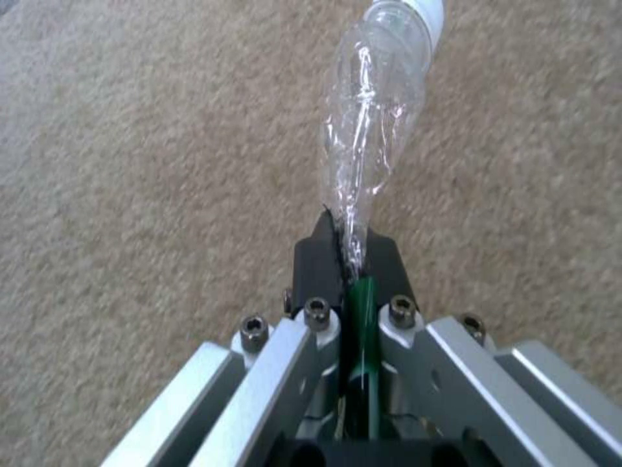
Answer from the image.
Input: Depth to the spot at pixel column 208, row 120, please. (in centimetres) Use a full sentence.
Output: The scene depth at the spot at pixel column 208, row 120 is 17.6 centimetres.
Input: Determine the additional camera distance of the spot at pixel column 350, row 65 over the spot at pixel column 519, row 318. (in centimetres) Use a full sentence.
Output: The additional distance from the camera to the spot at pixel column 350, row 65, beyond the spot at pixel column 519, row 318, is 2.1 centimetres.
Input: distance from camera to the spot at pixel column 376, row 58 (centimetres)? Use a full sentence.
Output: The z-distance from the camera to the spot at pixel column 376, row 58 is 13.3 centimetres.
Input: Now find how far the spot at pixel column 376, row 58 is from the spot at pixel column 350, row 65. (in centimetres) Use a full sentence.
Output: The segment joining the spot at pixel column 350, row 65 and the spot at pixel column 376, row 58 has a length of 1.1 centimetres.
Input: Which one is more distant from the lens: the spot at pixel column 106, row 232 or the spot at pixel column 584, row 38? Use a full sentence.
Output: Between the spot at pixel column 106, row 232 and the spot at pixel column 584, row 38, the one lying at greater depth is the spot at pixel column 106, row 232.
